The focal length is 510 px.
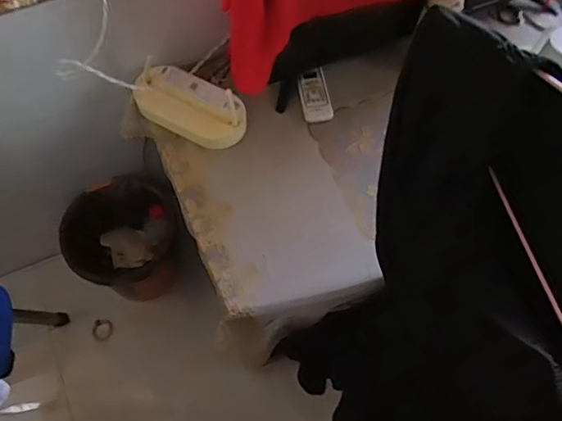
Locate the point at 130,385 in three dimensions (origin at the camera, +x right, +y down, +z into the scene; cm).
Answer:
(-52.4, 61.0, 176.4)

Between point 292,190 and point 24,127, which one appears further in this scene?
point 24,127

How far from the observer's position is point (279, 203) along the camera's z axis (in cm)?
90.5

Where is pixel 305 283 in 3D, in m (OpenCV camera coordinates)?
(0.042, 0.124, 0.858)

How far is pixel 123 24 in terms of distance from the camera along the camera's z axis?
926mm

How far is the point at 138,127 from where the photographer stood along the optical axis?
104.8 centimetres

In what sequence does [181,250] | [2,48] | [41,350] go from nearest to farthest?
[2,48] < [181,250] < [41,350]

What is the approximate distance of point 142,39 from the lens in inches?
37.43

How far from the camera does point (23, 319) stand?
4.046 feet

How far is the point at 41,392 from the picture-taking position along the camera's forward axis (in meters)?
1.602

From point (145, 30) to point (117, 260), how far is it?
2.048ft

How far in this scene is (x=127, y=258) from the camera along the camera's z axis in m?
1.337

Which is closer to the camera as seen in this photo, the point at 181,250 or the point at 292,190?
the point at 292,190

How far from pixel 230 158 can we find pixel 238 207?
11.0 cm

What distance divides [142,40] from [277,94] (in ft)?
0.898

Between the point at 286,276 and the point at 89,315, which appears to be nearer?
the point at 286,276

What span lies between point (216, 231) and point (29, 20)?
0.674 m

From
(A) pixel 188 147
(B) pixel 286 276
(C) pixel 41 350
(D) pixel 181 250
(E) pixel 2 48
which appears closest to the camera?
(B) pixel 286 276

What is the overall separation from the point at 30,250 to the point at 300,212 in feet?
2.672

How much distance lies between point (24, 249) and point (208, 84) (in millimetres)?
716

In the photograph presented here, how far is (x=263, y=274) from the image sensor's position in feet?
2.791

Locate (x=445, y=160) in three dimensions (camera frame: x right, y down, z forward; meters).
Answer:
(0.143, -0.043, 0.440)

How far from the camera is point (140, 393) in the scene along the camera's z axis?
179.0cm
